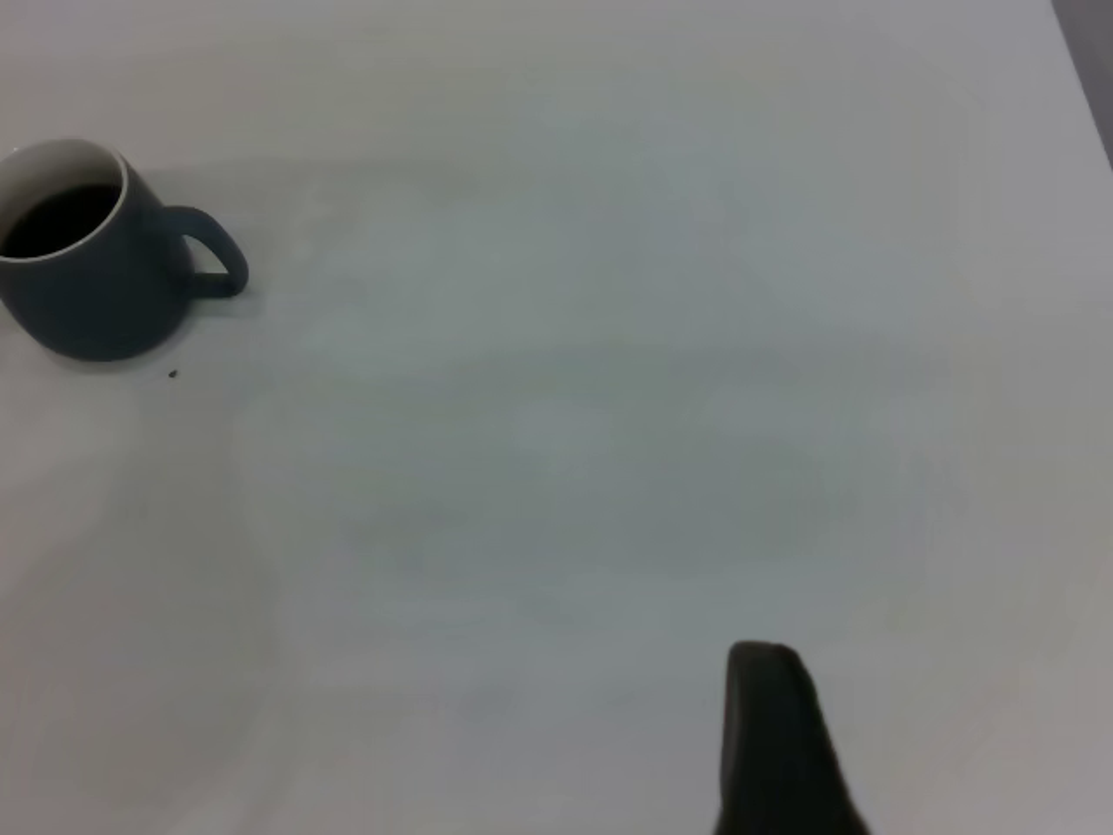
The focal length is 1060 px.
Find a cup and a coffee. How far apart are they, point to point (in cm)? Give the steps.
Cup: pixel (87, 287), depth ≈ 49.1 cm
Coffee: pixel (61, 218), depth ≈ 54.0 cm
Offset in the image plane ≈ 5.4 cm
Depth offset = 54.0 - 49.1 = 4.9 cm
Straight-line distance = √(offset in the image plane² + depth offset²) = √(5.4² + 4.9²) = 7.3 cm
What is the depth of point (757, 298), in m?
0.553
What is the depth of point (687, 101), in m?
0.617
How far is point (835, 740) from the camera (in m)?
0.448
